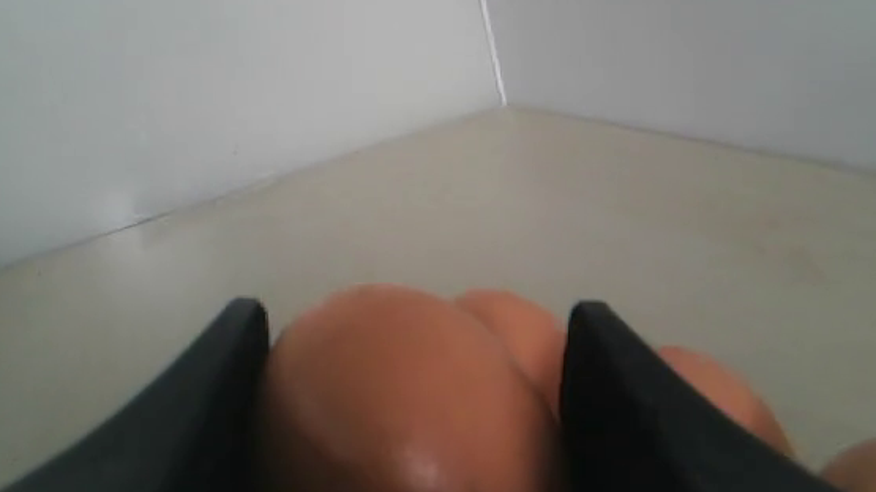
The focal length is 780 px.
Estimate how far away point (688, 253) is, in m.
0.353
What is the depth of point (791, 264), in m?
0.322
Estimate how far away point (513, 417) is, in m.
0.098
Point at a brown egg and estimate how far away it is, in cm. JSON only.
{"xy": [408, 442], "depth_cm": 8.9}
